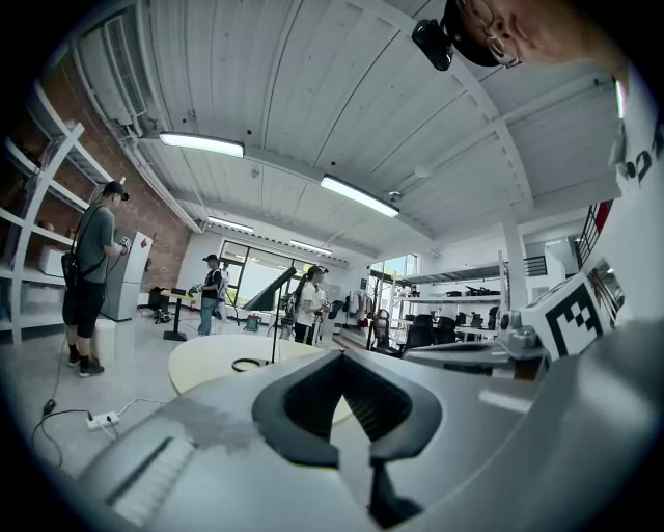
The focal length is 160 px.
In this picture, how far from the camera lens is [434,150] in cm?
111.5

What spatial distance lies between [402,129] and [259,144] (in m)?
1.452

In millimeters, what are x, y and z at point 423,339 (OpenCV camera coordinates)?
(866, 678, 1316)

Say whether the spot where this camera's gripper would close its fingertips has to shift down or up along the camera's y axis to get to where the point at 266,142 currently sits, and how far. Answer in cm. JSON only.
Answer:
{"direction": "up", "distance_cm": 141.3}

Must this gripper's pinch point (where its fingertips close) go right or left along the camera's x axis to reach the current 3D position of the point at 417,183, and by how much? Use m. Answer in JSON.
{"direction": "right", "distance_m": 0.971}

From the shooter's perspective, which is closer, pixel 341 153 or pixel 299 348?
pixel 299 348

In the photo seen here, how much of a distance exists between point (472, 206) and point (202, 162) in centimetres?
375.2

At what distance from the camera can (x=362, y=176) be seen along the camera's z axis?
1.664 m

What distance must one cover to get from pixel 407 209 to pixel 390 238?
101.8 centimetres

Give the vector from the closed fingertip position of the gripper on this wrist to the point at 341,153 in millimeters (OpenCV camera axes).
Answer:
(74, -1256, 1297)

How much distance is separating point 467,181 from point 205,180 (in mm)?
3662

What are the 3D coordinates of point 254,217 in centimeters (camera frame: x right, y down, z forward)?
(-156.9, -101.9, 282.8)

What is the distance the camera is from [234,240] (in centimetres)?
384.5

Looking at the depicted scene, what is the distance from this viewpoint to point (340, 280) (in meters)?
4.681

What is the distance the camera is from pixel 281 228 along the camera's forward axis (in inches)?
120.02

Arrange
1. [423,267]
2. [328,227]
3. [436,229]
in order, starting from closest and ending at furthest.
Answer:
[436,229] < [328,227] < [423,267]

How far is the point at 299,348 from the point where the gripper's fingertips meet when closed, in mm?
955

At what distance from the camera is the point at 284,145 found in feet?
4.512

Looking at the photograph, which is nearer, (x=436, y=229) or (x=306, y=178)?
(x=306, y=178)

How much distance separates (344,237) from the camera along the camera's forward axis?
11.091 feet

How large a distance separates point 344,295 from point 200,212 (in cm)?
445.1

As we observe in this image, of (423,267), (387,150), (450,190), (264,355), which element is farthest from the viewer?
(423,267)

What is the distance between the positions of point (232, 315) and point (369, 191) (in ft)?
13.588

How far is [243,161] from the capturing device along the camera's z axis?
160.1cm

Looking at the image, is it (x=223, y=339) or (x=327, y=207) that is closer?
(x=223, y=339)

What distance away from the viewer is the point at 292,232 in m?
3.129

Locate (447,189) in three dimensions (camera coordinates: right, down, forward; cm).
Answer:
(136.6, -95.5, 151.9)
